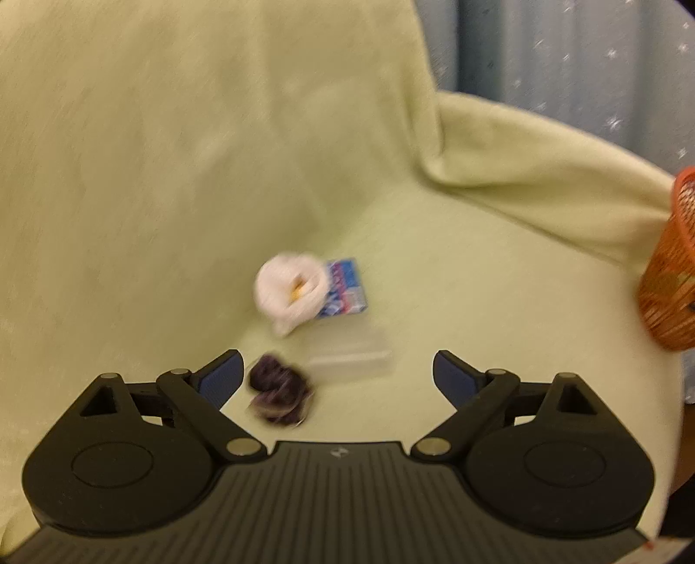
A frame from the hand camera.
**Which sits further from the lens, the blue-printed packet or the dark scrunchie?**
blue-printed packet

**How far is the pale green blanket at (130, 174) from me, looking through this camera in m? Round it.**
0.17

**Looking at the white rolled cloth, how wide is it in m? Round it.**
0.07

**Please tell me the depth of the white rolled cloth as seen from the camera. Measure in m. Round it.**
0.28

